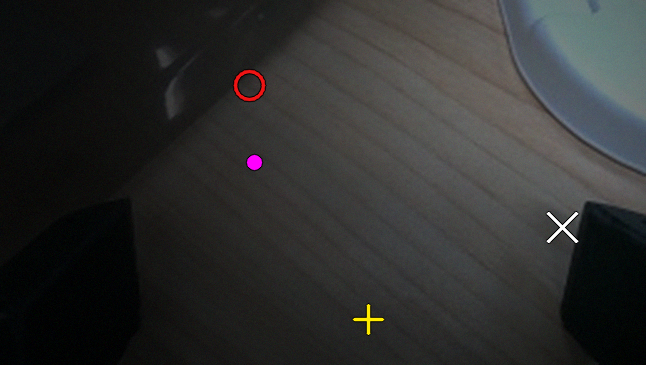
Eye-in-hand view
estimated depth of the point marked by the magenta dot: 11.6 centimetres.
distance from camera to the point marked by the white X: 11.1 centimetres.
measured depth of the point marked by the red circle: 12.7 centimetres.
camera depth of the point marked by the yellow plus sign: 9.9 centimetres.
